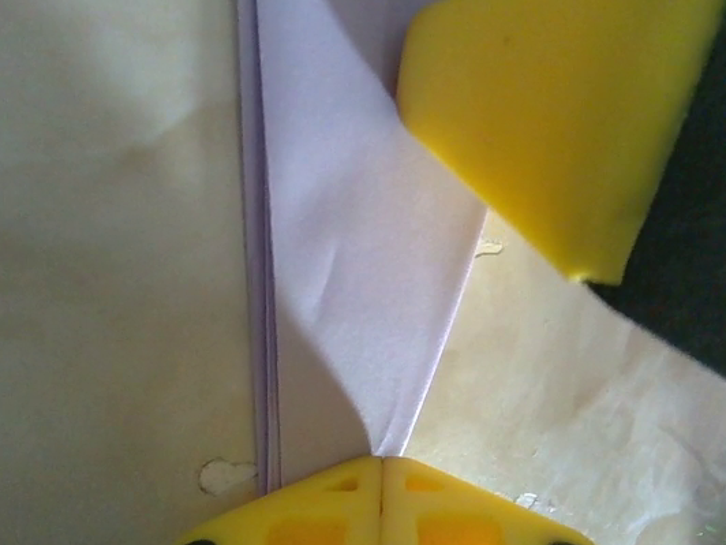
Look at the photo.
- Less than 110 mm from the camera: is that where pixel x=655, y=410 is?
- No.
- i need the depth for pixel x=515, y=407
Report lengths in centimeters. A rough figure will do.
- Close to 12 cm.
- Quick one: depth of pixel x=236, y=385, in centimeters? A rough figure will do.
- About 7 cm from the camera.
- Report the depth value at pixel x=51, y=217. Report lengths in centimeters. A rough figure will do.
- Looks like 6 cm.
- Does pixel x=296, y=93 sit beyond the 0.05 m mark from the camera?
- Yes.
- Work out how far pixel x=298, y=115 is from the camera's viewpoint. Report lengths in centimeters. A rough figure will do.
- Somewhere near 7 cm.
